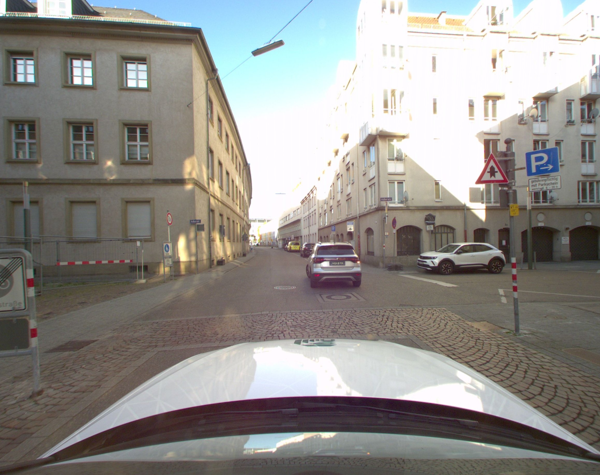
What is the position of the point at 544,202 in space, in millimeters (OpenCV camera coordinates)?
(17276, -2426, 17023)

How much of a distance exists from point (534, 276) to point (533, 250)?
157 inches

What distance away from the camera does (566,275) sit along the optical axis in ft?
33.4

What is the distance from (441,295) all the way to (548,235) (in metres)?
15.9

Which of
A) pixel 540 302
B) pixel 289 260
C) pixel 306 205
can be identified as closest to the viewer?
pixel 540 302

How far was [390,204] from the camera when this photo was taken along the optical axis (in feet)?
49.9

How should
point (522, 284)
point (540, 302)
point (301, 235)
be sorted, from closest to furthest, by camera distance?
1. point (540, 302)
2. point (522, 284)
3. point (301, 235)

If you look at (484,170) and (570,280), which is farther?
(570,280)

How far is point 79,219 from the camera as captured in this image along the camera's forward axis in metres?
14.3

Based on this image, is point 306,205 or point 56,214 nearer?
point 56,214

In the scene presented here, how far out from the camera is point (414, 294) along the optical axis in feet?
23.2

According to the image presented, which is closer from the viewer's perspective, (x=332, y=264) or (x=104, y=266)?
(x=332, y=264)

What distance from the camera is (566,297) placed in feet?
20.8

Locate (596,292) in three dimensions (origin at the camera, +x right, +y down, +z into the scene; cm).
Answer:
(869, 160, 692)

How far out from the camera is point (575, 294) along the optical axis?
267 inches

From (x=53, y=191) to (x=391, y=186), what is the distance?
18.9 meters

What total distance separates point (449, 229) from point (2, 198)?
25.2 metres

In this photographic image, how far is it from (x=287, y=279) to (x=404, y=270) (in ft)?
23.0

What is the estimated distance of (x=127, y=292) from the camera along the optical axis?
356 inches

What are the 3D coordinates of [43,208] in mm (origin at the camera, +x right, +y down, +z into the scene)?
(-13624, -1487, 14048)

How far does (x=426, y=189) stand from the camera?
15.2 metres

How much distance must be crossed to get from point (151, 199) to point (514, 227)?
72.2 ft

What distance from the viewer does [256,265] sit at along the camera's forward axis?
61.2 ft
